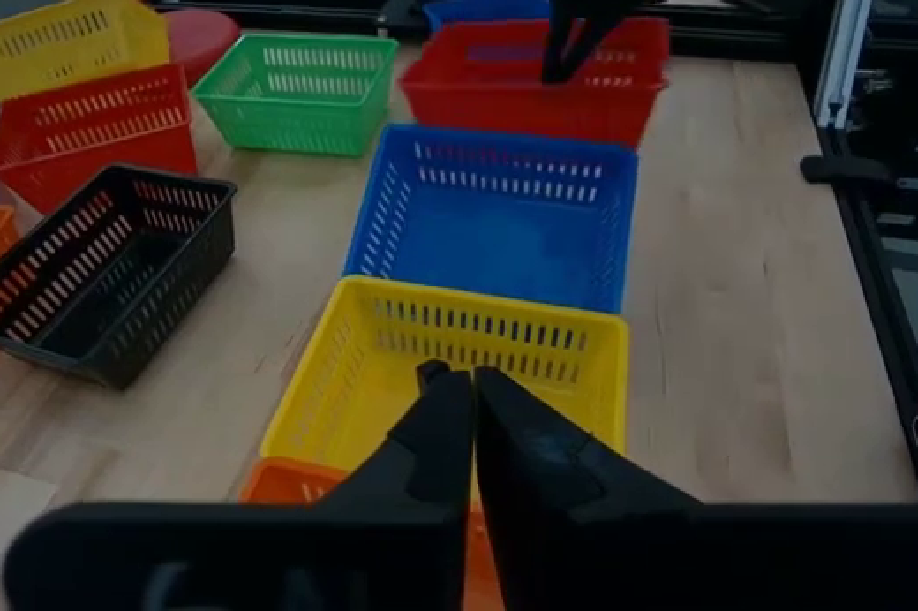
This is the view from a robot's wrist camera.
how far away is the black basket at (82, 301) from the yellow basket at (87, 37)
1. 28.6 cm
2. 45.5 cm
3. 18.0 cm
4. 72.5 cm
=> 1
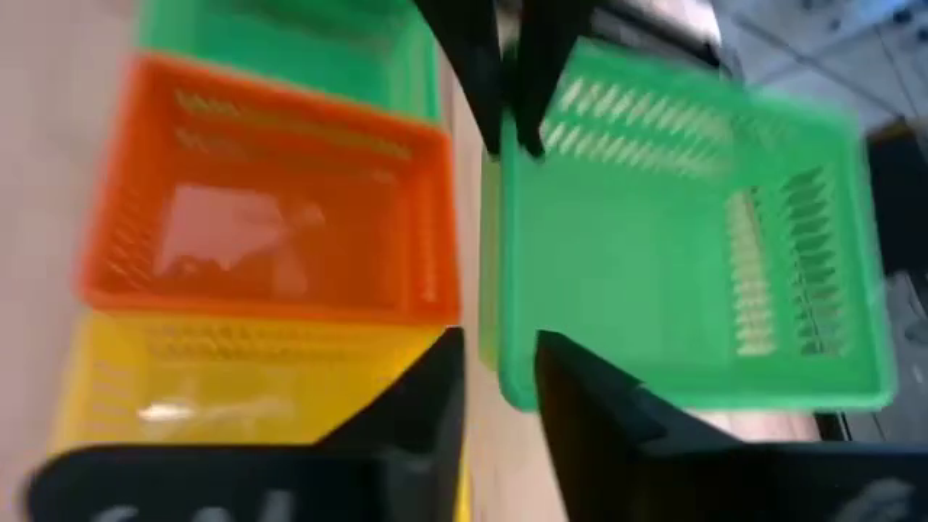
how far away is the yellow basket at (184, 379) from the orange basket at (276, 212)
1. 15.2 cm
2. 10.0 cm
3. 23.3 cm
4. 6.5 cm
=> 2
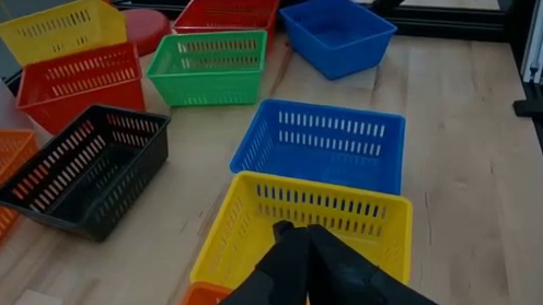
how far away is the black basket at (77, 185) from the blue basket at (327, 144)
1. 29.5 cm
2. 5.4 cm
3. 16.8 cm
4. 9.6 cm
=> 1
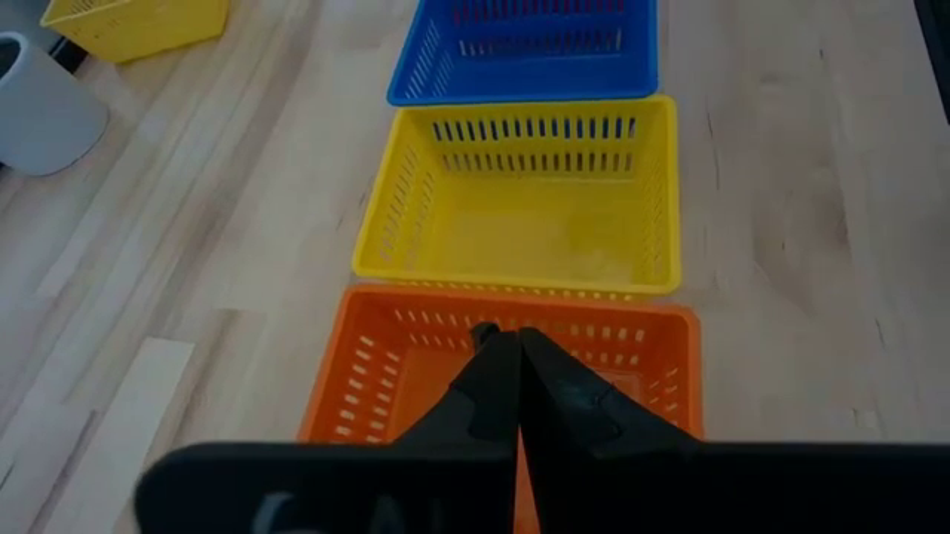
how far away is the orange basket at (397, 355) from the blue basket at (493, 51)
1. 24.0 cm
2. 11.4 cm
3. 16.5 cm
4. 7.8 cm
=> 1
